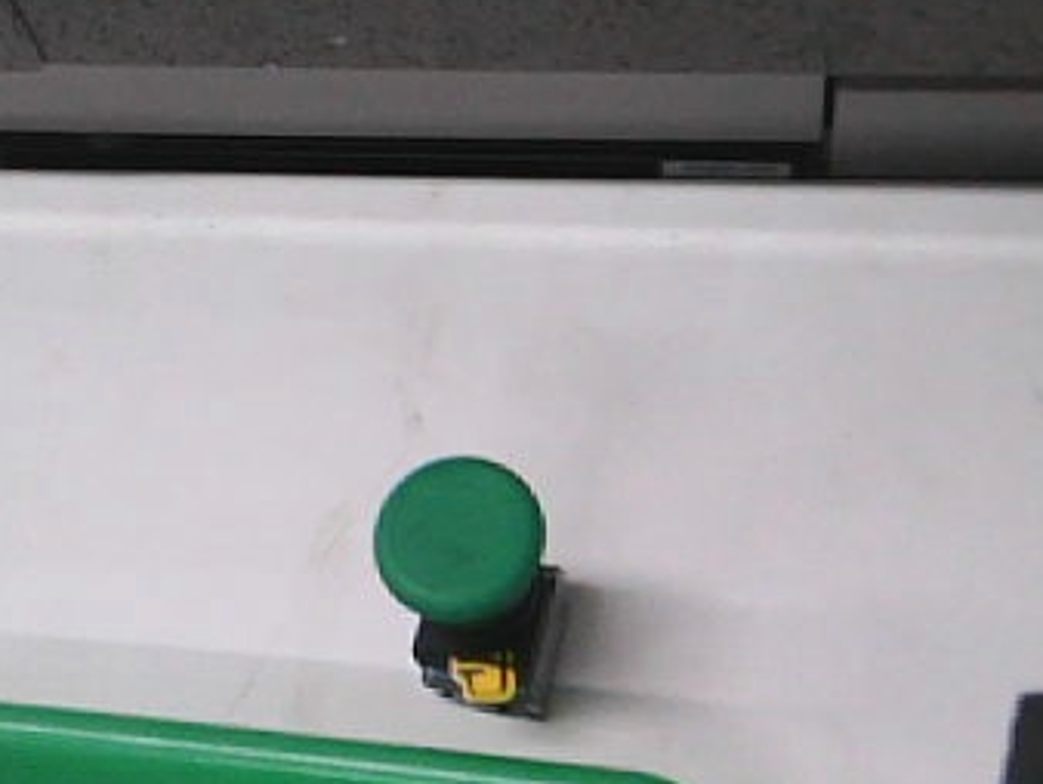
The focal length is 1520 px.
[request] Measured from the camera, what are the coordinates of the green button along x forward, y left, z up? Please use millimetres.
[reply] (329, 3, -28)
